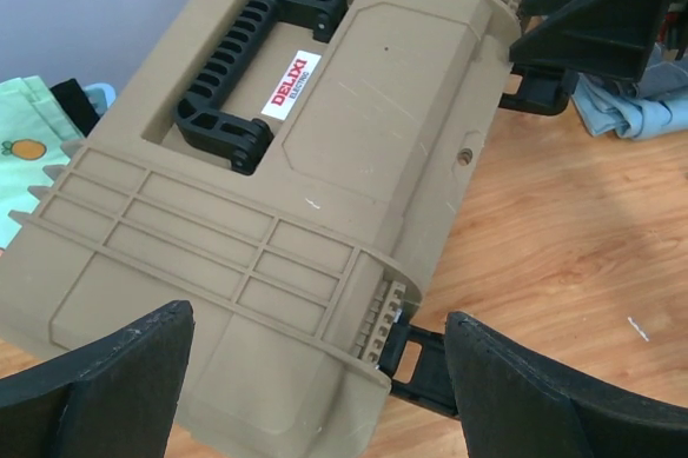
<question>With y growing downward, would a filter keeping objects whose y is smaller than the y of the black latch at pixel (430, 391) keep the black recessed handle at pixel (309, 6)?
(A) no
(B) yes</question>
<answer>B</answer>
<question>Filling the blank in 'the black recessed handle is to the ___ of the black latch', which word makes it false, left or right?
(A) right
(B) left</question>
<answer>A</answer>
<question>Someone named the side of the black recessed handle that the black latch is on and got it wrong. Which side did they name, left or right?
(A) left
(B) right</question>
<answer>A</answer>
